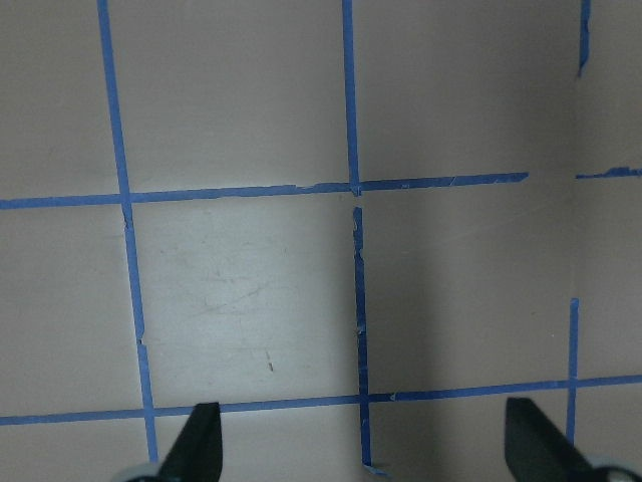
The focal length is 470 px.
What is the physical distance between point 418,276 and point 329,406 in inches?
7.04

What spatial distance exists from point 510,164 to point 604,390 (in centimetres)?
29.2

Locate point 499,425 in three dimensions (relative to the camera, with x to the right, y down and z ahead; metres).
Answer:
(0.198, 0.216, 0.546)

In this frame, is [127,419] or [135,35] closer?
[135,35]

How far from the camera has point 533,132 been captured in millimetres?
490

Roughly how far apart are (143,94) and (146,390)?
1.036 feet

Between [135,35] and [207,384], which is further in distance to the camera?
[207,384]

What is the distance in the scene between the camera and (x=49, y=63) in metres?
0.455

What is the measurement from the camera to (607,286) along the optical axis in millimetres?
524

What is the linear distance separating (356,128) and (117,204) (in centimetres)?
25.8

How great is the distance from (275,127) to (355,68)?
0.099 m

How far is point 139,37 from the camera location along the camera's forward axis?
0.455 meters

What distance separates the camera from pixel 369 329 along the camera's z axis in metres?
0.520

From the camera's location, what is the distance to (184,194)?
485 millimetres

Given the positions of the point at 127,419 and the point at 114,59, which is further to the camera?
the point at 127,419

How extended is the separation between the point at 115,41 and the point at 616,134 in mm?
519

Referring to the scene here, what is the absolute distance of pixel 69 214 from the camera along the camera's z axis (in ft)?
1.583

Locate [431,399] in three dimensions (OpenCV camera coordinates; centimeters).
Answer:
(11.8, 18.2, 53.7)

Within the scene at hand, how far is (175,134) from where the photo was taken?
473mm

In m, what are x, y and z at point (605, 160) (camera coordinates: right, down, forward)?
(0.294, -0.085, 0.499)

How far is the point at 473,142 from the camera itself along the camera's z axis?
0.489 m
